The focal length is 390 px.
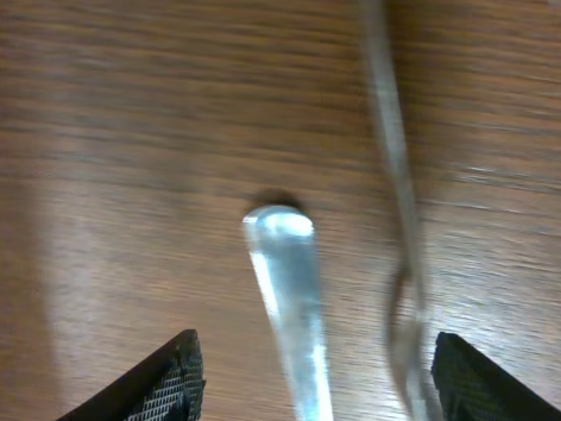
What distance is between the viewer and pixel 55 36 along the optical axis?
109 mm

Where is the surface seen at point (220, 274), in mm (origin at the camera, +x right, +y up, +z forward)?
(-18, -20, 123)

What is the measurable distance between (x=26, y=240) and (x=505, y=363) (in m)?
0.158

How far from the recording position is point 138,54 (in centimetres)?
10.6

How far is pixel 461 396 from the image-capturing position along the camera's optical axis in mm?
75

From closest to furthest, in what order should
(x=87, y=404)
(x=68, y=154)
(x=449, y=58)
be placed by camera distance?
(x=87, y=404)
(x=449, y=58)
(x=68, y=154)

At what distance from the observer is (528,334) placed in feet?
0.363

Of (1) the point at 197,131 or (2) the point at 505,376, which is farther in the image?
(1) the point at 197,131

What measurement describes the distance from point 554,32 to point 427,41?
0.030m

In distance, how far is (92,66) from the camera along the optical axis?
0.360 feet

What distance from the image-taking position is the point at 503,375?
67 millimetres

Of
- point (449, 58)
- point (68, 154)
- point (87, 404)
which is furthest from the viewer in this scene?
point (68, 154)

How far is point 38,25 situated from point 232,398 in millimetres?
129

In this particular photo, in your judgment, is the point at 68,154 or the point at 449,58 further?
the point at 68,154

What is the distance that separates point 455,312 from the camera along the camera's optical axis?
0.113m

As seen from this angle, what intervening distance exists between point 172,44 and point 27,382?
0.444 feet

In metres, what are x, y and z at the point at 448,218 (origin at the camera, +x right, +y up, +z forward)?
(0.047, -0.002, 0.104)

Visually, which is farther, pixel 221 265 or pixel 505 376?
pixel 221 265

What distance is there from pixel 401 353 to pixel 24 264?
0.418 ft

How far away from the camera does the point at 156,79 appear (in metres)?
0.108

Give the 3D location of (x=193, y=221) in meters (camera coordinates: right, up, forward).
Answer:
(-0.026, -0.003, 0.119)

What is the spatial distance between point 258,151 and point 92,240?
6.2 cm

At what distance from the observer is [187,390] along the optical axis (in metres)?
0.088
